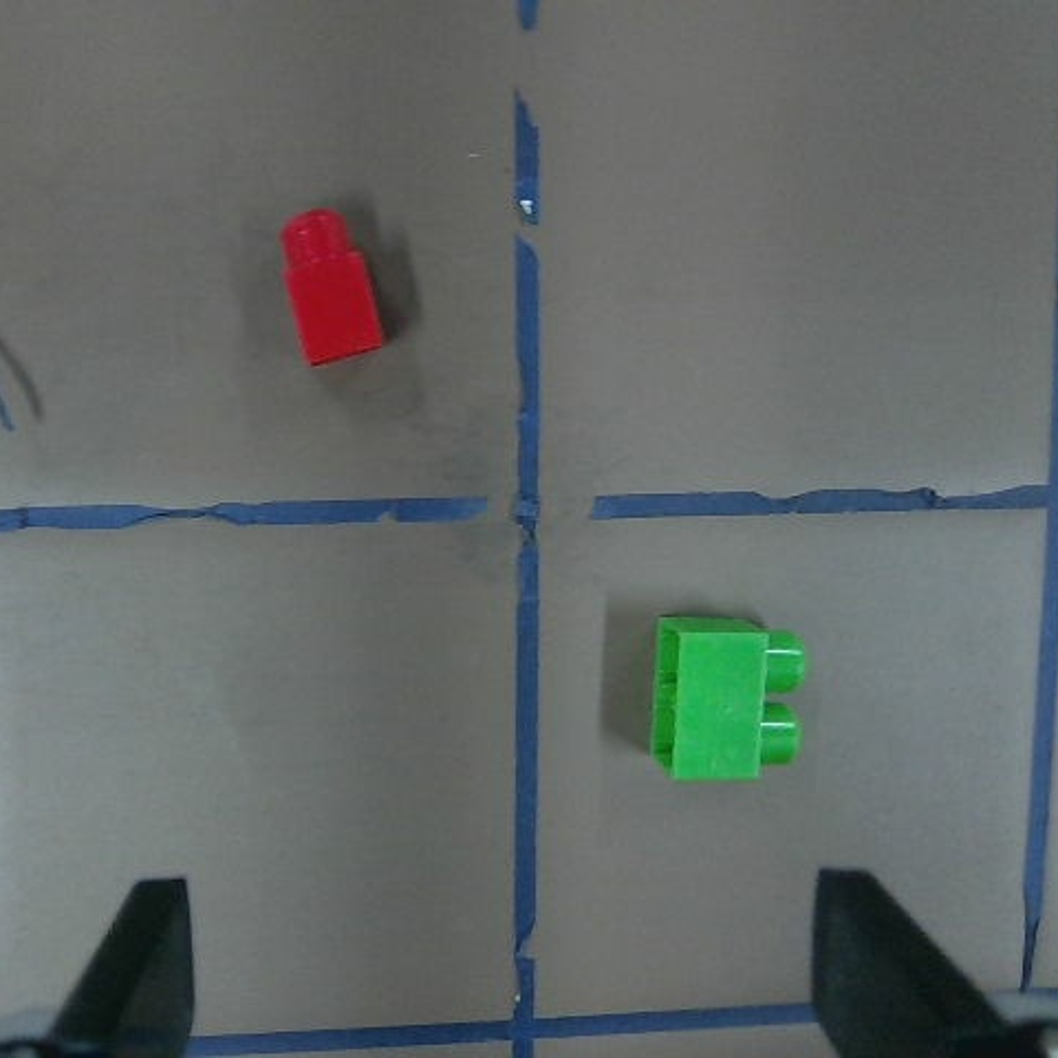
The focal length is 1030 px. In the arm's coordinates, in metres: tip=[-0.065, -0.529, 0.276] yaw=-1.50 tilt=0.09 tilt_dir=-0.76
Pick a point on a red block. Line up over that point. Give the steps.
Red block: pixel (331, 285)
Spot straight below the gripper: (409, 628)
Offset right in the picture ≈ -0.029 m
Offset up in the picture ≈ 0.139 m
Picture right, in the arm's axes = (cos(yaw), sin(yaw)) = (cos(-1.50), sin(-1.50)) = (0.071, -0.997)
Picture up, in the arm's axes = (-sin(yaw), cos(yaw)) = (0.997, 0.071)
Move = offset right × picture right + offset up × picture up = -0.029 × (0.071, -0.997) + 0.139 × (0.997, 0.071) = (0.137, 0.039) m
Goal = tip + move = (-0.065, -0.529) + (0.137, 0.039) = (0.072, -0.490) m
Length of the move = √(0.137² + 0.039²) = 0.142 m
Lined up before the move (within 0.02 m)? 0.142 ≥ 0.02, so no
